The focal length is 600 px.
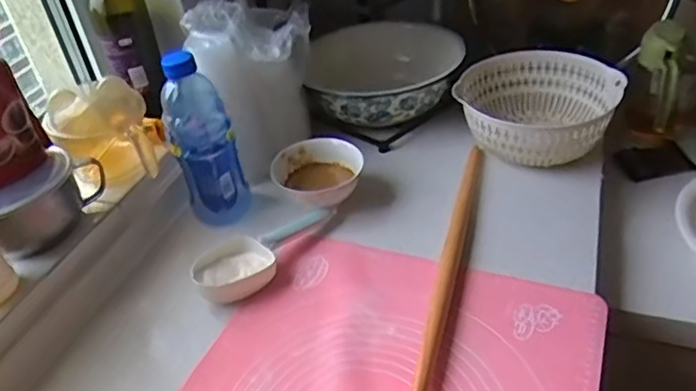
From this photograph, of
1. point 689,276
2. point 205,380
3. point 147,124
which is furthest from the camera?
point 689,276

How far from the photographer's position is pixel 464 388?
606 mm

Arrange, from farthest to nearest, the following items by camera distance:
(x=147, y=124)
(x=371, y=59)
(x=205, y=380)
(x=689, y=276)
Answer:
(x=371, y=59) → (x=689, y=276) → (x=147, y=124) → (x=205, y=380)

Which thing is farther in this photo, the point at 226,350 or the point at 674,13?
the point at 674,13

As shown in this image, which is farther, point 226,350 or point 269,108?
point 269,108

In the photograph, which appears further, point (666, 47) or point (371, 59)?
point (371, 59)

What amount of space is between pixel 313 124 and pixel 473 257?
1.354ft

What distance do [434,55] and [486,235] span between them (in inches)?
15.84

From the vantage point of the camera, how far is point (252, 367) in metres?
0.656

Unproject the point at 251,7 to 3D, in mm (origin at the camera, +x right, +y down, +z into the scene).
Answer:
(-155, -301, 966)

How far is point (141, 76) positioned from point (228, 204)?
224 millimetres

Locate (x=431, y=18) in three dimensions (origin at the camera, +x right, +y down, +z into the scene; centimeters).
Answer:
(15.2, -32.2, 109.7)

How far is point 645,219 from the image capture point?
0.974m

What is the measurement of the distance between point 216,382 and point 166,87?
1.190ft

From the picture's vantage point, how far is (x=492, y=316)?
0.681 m

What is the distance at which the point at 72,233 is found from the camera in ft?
2.474

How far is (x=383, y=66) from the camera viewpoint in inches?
45.86

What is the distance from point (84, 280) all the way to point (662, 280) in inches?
34.94

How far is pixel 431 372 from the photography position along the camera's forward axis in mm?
621

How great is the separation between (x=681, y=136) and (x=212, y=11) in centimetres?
78.8

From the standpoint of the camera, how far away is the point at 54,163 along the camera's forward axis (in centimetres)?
74.3

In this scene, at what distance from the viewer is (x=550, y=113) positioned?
97.1 cm

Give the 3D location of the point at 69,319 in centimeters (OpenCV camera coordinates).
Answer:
(-34.0, 15.1, 73.5)
